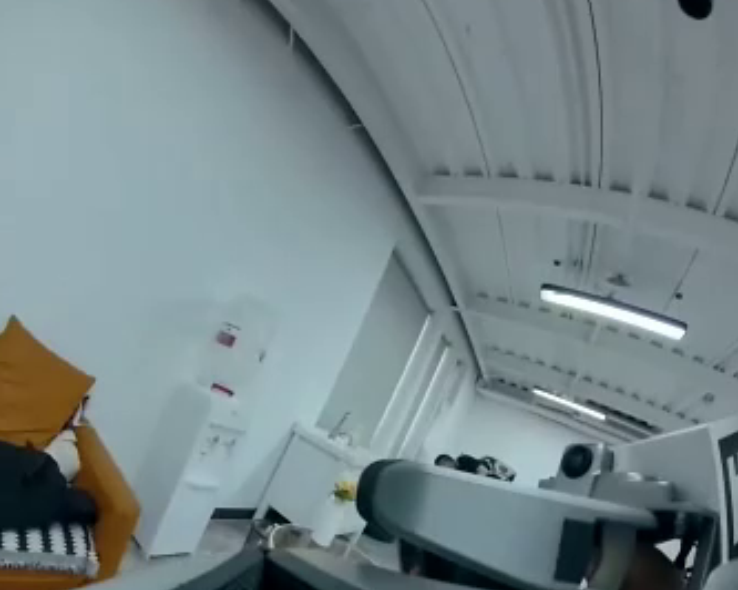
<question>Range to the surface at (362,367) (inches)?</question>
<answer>128.6 inches</answer>
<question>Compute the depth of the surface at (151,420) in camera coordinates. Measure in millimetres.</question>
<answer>1283 millimetres</answer>
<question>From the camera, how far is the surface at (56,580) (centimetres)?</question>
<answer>39.1 centimetres</answer>
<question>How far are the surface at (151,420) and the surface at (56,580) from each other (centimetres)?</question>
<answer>93.9 centimetres</answer>
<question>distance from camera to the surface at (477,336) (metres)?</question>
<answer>5.245 metres</answer>
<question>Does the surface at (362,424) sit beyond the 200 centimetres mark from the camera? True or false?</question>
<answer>True</answer>
